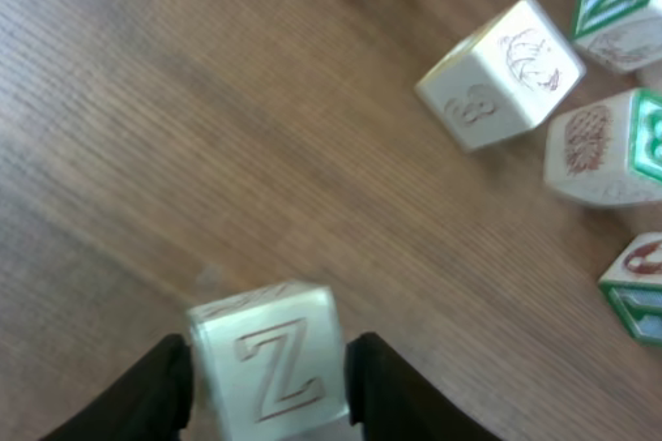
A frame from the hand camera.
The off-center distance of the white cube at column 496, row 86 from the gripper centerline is 0.065 metres to the right.
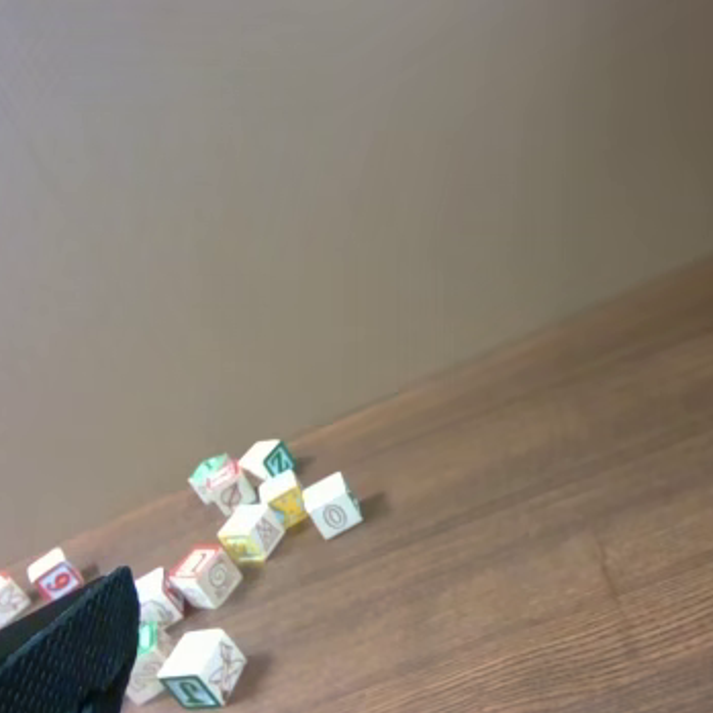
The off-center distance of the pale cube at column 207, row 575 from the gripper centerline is 0.172 metres to the left.
